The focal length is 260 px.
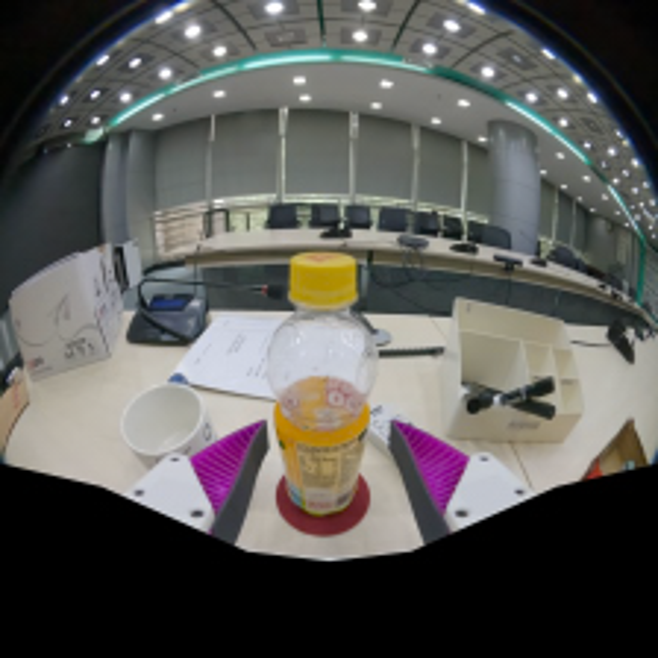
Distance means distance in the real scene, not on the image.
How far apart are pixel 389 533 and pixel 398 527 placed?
10 mm

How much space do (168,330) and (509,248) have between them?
350.2 cm

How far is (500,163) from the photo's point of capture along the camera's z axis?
2753 mm

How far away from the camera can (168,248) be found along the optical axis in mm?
4353

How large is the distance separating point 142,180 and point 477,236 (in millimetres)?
7377

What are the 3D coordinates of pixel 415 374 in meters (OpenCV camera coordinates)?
(0.134, 0.072, 0.380)

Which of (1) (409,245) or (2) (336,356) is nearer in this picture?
(2) (336,356)

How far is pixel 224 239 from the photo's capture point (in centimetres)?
182.5

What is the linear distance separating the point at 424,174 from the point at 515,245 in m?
2.642

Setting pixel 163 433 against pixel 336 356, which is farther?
pixel 163 433

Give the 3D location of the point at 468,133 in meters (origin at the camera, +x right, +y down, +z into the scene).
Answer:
(3.002, -4.196, 3.612)

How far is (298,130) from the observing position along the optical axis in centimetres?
382.4

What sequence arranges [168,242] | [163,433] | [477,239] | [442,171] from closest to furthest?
[163,433]
[168,242]
[442,171]
[477,239]

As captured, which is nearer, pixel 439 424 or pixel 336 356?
pixel 336 356

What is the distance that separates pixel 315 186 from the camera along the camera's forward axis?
14.633 feet

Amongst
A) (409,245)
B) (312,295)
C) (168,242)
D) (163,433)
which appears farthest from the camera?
(168,242)

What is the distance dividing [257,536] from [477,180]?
23.018 feet

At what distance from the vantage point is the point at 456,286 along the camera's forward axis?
1.711 metres

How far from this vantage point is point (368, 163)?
4369 millimetres

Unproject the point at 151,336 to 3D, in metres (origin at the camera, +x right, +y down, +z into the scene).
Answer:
(-0.357, 0.016, 0.424)

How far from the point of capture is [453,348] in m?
0.309

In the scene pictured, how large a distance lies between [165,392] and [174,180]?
5.442 metres

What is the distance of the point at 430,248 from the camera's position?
1.576m
